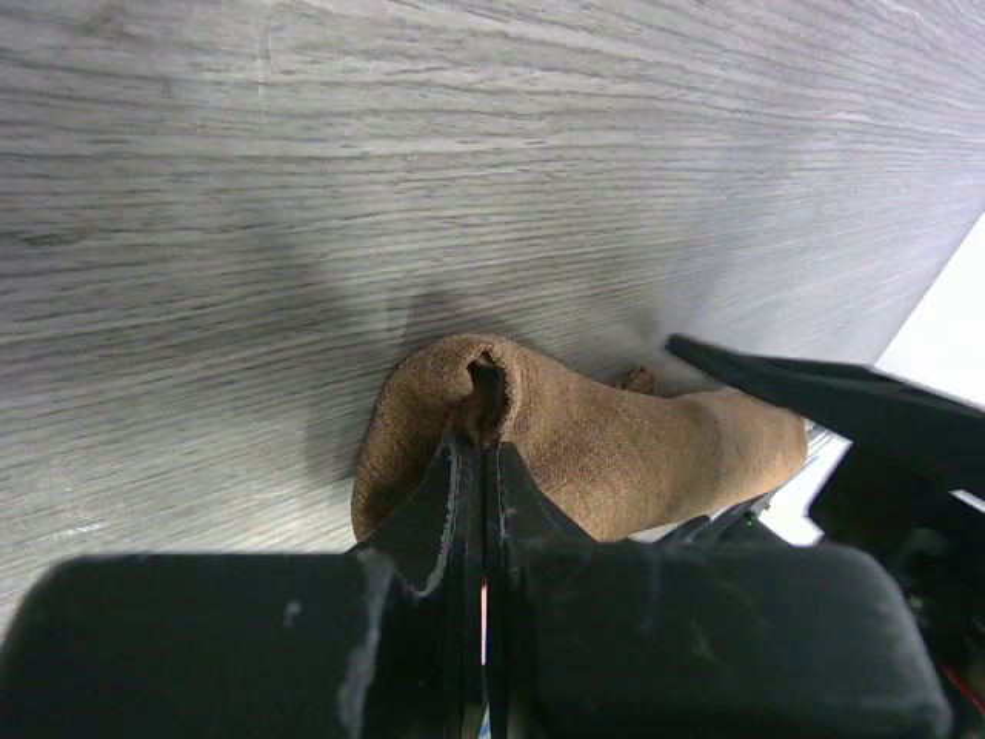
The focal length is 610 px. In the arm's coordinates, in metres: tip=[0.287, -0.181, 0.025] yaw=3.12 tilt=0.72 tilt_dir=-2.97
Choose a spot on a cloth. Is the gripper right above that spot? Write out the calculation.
Cloth: pixel (631, 461)
Spot straight below the gripper: (442, 412)
Gap right in the picture ≈ 0.046 m
Gap up in the picture ≈ -0.027 m
Picture right, in the arm's axes = (cos(yaw), sin(yaw)) = (cos(3.12), sin(3.12)) = (-1.000, 0.022)
Picture up, in the arm's axes = (-sin(yaw), cos(yaw)) = (-0.022, -1.000)
Move = gap right × picture right + gap up × picture up = 0.046 × (-1.000, 0.022) + (-0.027) × (-0.022, -1.000) = (-0.045, 0.028) m
Target = tip + move = (0.287, -0.181) + (-0.045, 0.028) = (0.242, -0.153) m
Length of the move = √((-0.045)² + 0.028²) = 0.053 m
Lined up (within 0.02 m)? 0.053 ≥ 0.02, so no
